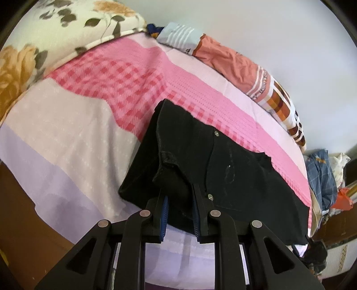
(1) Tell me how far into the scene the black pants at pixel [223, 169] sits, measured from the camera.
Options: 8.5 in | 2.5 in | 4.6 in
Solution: 8.5 in
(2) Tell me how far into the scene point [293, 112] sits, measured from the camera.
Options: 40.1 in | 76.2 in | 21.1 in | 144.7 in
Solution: 21.1 in
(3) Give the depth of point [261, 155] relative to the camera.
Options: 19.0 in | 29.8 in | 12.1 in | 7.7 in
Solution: 12.1 in
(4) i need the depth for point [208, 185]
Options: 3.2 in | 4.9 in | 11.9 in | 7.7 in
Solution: 7.7 in
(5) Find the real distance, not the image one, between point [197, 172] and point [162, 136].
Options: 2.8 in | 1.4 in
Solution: 2.8 in
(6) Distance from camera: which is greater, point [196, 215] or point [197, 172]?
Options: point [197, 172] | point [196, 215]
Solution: point [197, 172]
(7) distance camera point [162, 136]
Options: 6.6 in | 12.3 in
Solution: 6.6 in
